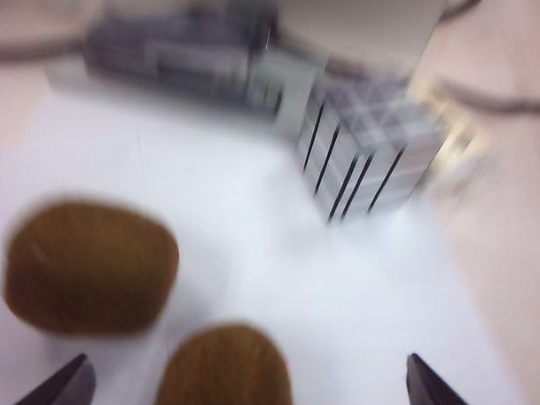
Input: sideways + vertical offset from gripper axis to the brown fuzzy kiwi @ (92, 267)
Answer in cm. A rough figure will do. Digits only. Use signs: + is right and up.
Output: -7, -2
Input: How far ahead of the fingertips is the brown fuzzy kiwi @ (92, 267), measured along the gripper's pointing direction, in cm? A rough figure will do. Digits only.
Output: 6
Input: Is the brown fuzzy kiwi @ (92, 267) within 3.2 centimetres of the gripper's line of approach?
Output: no
